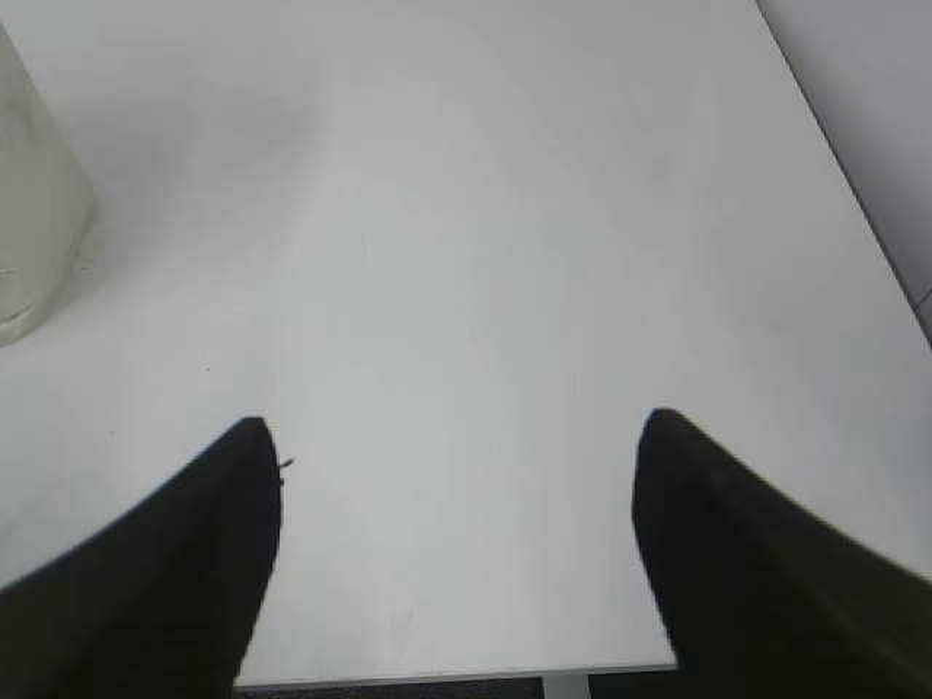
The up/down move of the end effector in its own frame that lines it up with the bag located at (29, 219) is 3.2 cm down.
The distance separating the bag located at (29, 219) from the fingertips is 34.9 cm.
